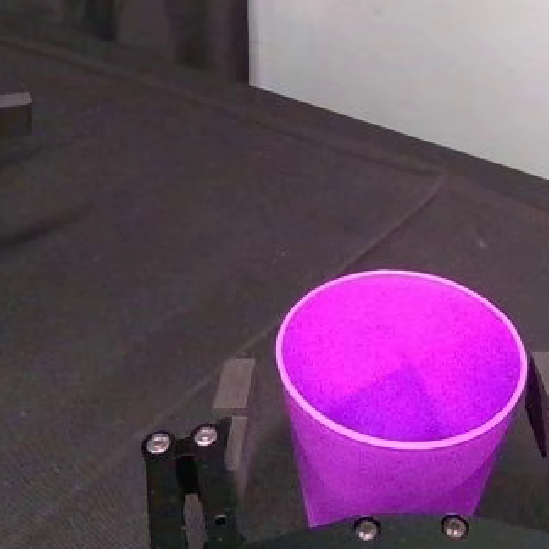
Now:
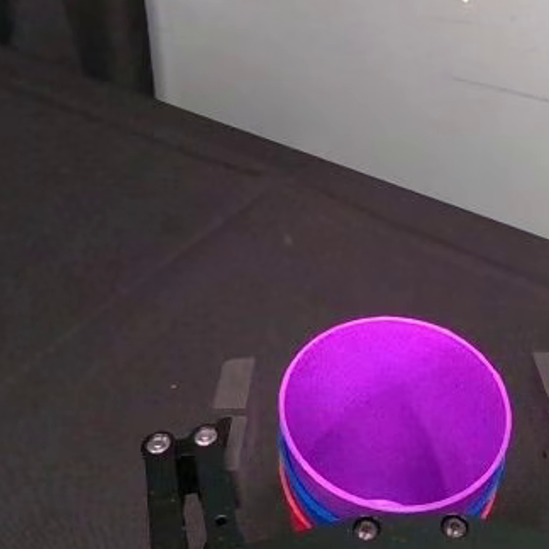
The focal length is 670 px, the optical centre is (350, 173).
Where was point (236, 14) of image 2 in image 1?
[344, 26]
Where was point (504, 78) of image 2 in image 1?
out of view
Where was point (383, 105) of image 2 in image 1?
[503, 122]
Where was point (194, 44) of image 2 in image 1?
[294, 59]
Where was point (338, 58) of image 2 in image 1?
[455, 72]
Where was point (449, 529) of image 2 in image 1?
on the gripper
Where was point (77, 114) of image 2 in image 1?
[212, 110]
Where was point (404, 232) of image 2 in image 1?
out of view
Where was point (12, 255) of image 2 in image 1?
[175, 249]
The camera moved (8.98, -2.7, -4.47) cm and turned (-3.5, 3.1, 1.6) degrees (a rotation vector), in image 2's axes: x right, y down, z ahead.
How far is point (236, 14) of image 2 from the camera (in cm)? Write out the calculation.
Same point in image 1: (344, 26)
Lens distortion: small
Without the rotation = (344, 26) rotated by (3.5, -3.1, -1.6) degrees = (303, -17)
Disparity in x = 303 - 236 = 67 px
Pixels from centre = 303 - 350 = -47 px
Depth = (focal length × move right - pixels from centre × move ahead) / disparity = (670 × 8.98 - (-47) × (-4.47)) / 67 = (6016.6 - 210.09) / 67 = 5806.51 / 67 = 86.7 cm
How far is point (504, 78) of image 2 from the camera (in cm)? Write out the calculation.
Same point in image 1: out of view, so can't triangulate
Depth by eye ≈ 70.2 cm
